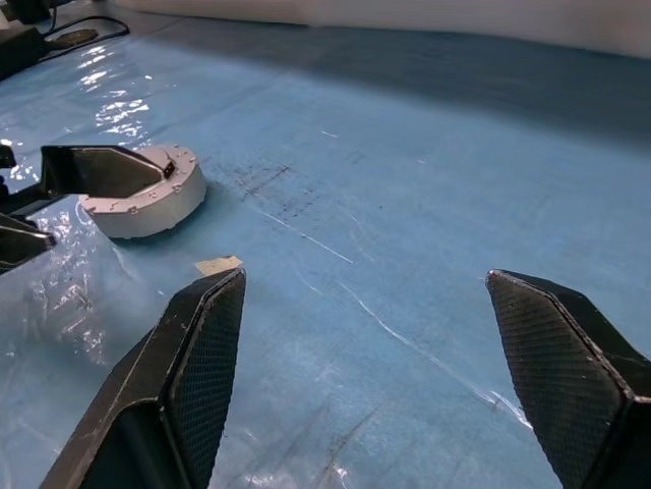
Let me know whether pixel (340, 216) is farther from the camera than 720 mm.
Nope.

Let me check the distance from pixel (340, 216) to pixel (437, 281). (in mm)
91 mm.

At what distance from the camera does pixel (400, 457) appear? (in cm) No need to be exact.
17 cm.

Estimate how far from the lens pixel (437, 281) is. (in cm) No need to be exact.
24 cm.

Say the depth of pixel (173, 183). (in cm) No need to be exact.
30 cm.

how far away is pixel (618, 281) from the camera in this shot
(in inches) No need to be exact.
9 in.

